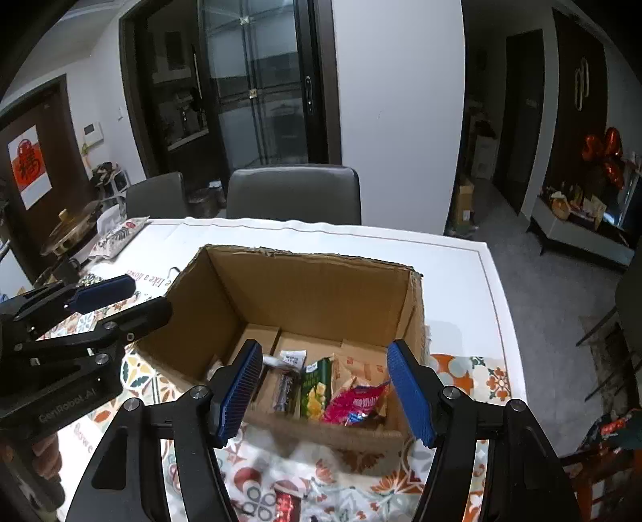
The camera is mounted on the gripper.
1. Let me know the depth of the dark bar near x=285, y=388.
27.5 centimeters.
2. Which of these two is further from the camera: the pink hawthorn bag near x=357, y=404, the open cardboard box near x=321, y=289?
The open cardboard box.
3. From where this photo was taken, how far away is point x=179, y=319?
22.6 centimeters.
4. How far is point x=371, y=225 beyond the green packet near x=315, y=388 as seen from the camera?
113.9 centimeters.
